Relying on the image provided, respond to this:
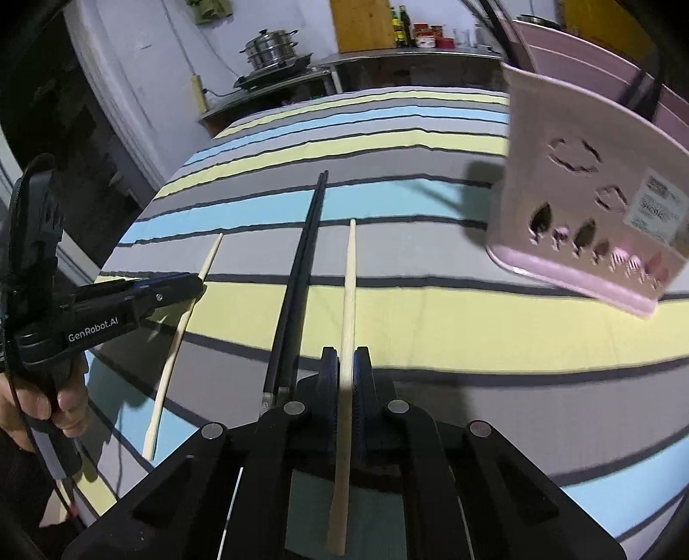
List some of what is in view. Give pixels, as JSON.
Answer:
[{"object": "pink utensil holder", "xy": [594, 202]}]

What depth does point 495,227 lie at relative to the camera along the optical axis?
13.9 centimetres

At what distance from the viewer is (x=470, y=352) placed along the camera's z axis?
0.114 metres

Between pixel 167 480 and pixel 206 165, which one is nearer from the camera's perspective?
pixel 167 480

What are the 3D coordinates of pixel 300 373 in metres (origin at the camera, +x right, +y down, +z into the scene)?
(-0.022, 0.044, 0.131)

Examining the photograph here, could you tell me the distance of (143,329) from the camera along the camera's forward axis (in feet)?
0.599

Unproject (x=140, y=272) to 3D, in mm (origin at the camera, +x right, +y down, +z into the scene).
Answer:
(-230, -18, 236)

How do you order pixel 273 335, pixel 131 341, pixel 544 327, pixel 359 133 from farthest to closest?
1. pixel 359 133
2. pixel 131 341
3. pixel 273 335
4. pixel 544 327

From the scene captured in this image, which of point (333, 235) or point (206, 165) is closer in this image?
point (333, 235)

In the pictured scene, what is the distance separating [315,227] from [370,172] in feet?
0.259

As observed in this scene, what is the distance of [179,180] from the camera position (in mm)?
364

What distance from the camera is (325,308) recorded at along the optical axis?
0.150 meters

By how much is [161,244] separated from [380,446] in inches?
12.13

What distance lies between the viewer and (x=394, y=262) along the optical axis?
155mm

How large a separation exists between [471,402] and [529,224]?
0.092 m

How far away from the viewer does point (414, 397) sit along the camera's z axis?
0.109m

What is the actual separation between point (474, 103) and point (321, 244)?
0.348 metres

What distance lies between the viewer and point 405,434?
65mm
